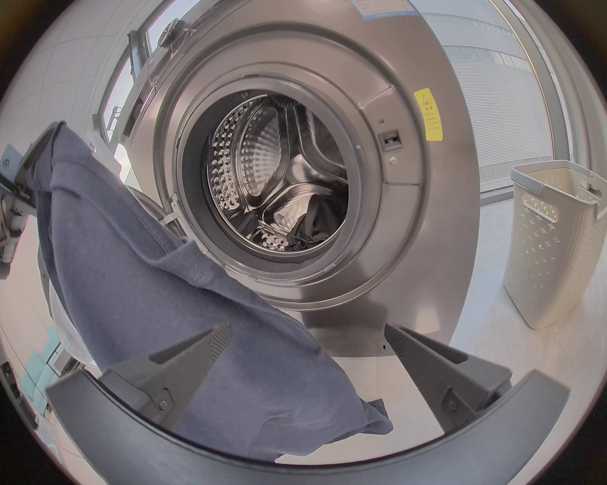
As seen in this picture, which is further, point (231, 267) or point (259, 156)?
point (259, 156)

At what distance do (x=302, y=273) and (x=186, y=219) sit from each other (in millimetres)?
262

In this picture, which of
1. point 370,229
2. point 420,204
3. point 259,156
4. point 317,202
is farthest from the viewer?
point 259,156

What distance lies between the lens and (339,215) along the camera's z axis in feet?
1.192

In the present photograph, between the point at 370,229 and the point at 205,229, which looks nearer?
the point at 370,229

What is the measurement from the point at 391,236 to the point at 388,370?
0.357 m

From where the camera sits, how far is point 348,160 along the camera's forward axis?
165 mm

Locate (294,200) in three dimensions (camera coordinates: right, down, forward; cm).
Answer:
(-3.0, -13.4, 52.2)

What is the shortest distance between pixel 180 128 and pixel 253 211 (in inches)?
15.55

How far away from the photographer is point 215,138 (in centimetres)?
25.8

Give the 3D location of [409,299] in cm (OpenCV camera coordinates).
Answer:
(17.0, 9.3, 22.8)

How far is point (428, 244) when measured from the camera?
0.178 meters

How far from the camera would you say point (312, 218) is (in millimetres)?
359

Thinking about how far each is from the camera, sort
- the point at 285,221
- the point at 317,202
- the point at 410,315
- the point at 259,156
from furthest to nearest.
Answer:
1. the point at 285,221
2. the point at 259,156
3. the point at 317,202
4. the point at 410,315

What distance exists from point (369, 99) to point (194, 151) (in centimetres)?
27.8

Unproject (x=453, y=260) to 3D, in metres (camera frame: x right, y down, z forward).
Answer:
(0.207, 0.026, 0.177)

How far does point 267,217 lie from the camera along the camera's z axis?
0.593 m

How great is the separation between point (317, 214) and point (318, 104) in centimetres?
23.3

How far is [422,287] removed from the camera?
0.211 metres

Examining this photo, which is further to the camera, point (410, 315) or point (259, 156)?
point (259, 156)

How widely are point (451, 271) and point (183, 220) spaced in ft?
1.587

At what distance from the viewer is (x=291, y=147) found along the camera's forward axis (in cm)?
42.7

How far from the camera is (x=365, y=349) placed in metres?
0.335
